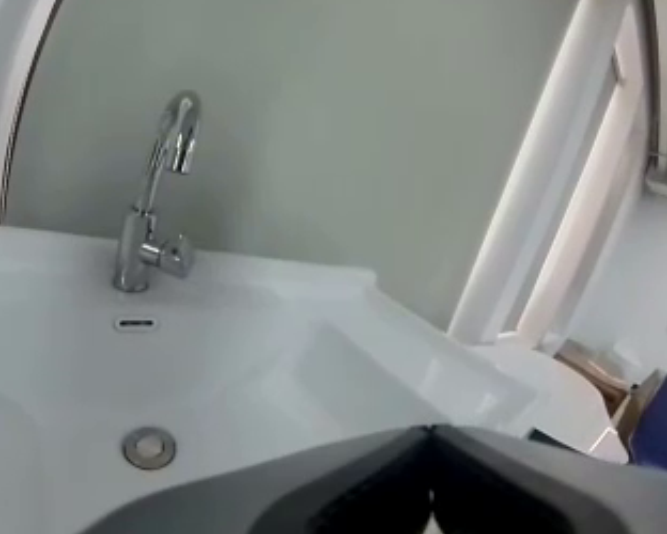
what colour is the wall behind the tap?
Greyish green
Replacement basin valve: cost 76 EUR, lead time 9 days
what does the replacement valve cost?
The replacement valve costs 76 EUR.
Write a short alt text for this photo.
A tilted wrist-camera view of a bathroom basin with a curved tap, with dark gripper parts at the bottom.
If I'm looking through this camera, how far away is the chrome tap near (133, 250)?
40.8 cm.
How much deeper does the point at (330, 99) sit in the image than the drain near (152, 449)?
34.8 cm.
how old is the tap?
Can't tell from a photo
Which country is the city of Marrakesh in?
Morocco
